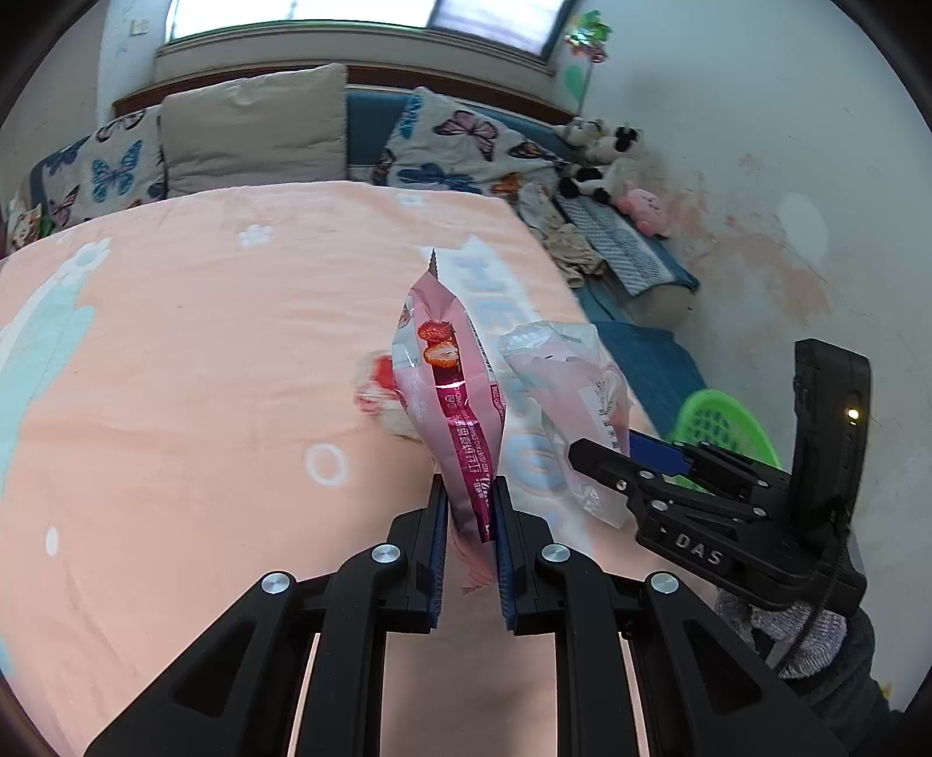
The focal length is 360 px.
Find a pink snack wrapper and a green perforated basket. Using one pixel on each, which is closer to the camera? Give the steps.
Pink snack wrapper: pixel (448, 390), depth ~ 11.3 cm
Green perforated basket: pixel (710, 416), depth ~ 38.4 cm
Depths: 11.3 < 38.4
Closer to the camera: pink snack wrapper
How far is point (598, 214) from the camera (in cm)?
104.4
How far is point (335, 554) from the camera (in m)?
0.175
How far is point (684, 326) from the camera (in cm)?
100.3
